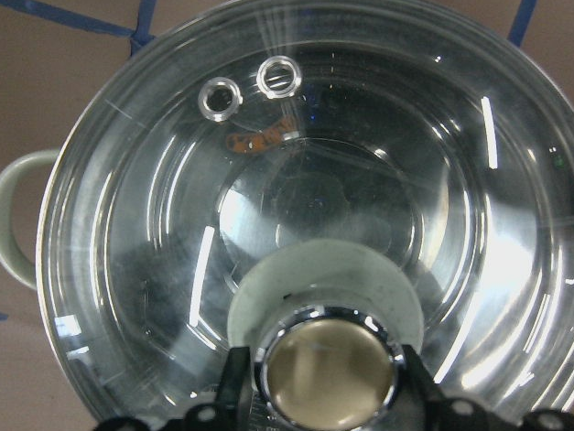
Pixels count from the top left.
Q: Determine whether the knob near (x=323, y=363) is positioned farther from the camera than the point at (x=94, y=235). Reply YES or NO.
A: NO
Q: What's the spatial distance between the point at (x=70, y=224) and the point at (x=87, y=336) (centimetres)?
A: 5.1
Q: Quick one: depth of the point at (x=70, y=224) (centimetres)?
A: 17.9
Q: I'm trying to tell which is farther from the camera, the point at (x=476, y=222) or the point at (x=90, y=317).
A: point at (x=476, y=222)
Q: Distance of the point at (x=87, y=336) from camera < 30 centimetres? Reply YES or NO.
A: YES
Q: Which one is farther, camera-wise: the point at (x=130, y=220) or the point at (x=332, y=180)?
A: point at (x=332, y=180)
Q: Calculate the distance from the point at (x=476, y=222) to the knob near (x=323, y=363). Report lengths in centimetres.
A: 15.5
